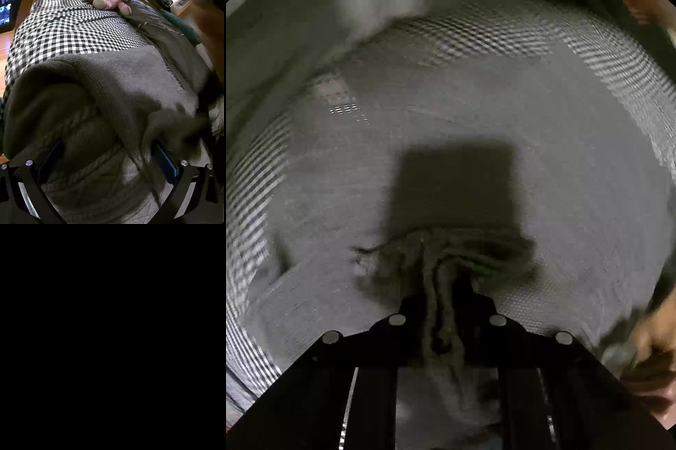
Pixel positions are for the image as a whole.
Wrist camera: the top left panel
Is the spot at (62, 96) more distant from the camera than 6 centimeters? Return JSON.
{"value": true}
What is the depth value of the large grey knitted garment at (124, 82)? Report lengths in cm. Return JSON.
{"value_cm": 13.0}
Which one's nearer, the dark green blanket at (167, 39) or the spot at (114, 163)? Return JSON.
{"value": "spot at (114, 163)"}
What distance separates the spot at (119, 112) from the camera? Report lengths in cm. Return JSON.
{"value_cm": 10.3}
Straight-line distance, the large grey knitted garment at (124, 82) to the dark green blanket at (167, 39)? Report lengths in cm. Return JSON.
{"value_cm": 42.8}
